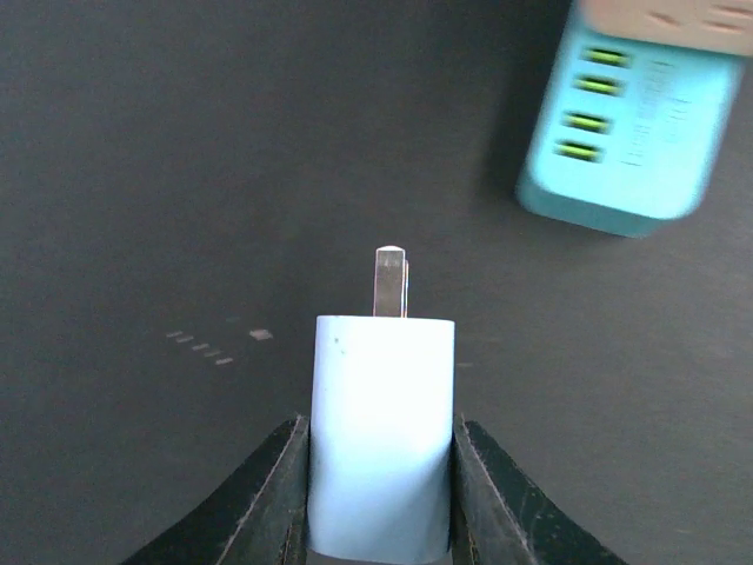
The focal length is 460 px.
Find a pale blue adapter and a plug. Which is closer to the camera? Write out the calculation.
Pale blue adapter: pixel (628, 134), depth: about 14.4 cm
Plug: pixel (385, 364), depth: about 8.3 cm
Comparison: 8.3 < 14.4
Closer to the camera: plug
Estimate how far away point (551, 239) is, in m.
0.172
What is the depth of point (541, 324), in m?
0.171
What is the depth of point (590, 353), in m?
0.168
